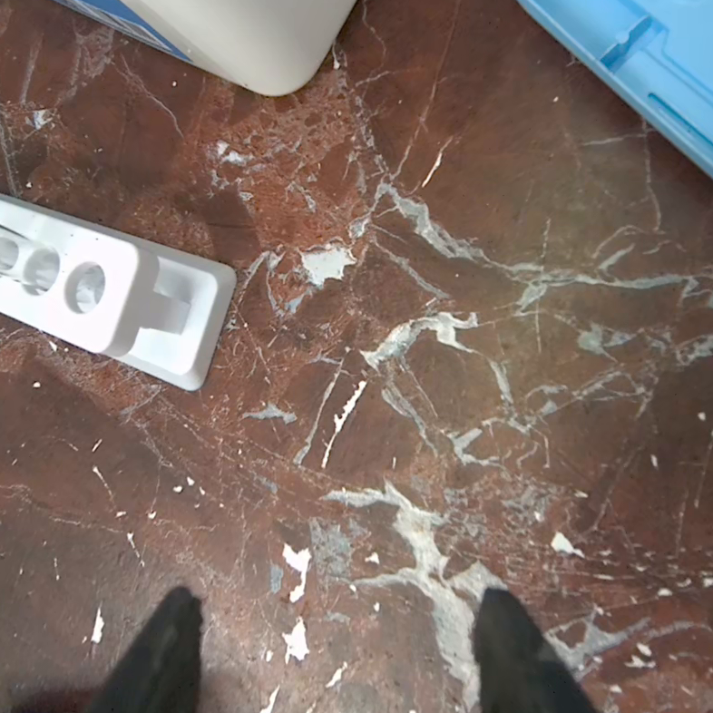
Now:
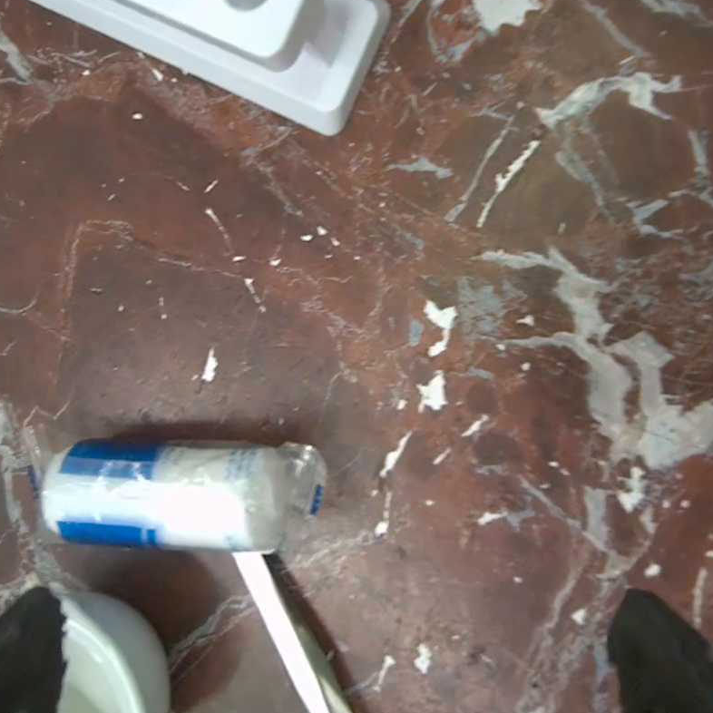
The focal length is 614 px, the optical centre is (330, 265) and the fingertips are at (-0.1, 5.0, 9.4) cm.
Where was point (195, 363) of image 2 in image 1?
[85, 624]
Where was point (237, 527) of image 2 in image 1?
out of view
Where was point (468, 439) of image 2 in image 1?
[332, 690]
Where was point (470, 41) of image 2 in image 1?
[302, 295]
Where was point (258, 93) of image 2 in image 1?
[127, 360]
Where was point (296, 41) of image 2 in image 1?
[126, 331]
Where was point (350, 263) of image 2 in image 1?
[216, 511]
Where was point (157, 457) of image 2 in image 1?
out of view
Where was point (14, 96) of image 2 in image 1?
out of view
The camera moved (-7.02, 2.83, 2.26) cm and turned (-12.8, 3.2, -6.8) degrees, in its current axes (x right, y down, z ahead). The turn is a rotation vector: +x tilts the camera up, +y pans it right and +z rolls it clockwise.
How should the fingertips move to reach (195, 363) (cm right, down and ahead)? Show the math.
In image 1: (85, 624)
Lens distortion: small
Without the rotation = (85, 624) rotated by (12.8, -3.2, 6.8) degrees = (38, 435)
Disparity in x = 38 - 195 = -157 px
Pixels from centre = 38 - 330 = -292 px
Depth = (focal length × move right - pixels from centre × move ahead) / disparity = (614 × (-7.02) - (-292) × 2.26) / (-157) = (-4310.28 - (-659.92)) / (-157) = -3650.36 / (-157) = 23.3 cm
Right of the camera ≈ -5.1 cm
Down from the camera ≈ 3.5 cm
Offset = (right, down, depth) - fingertips = (-5.1, 3.5, 23.3) - (-0.1, 5.0, 9.4) = (-5.0, -1.5, 13.9) cm
If I closed now, would that point be between the fingertips? no
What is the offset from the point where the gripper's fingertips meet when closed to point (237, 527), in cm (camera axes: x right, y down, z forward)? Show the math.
In image 1: out of view, so can't triangulate
Depth by eye ≈ 18.7 cm
Right of the camera ≈ -2.8 cm
Down from the camera ≈ 7.5 cm
Offset = (right, down, depth) - fingertips = (-2.8, 7.5, 18.7) - (-0.1, 5.0, 9.4) = (-2.7, 2.5, 9.3) cm
If I closed now, would that point be between the fingertips? no
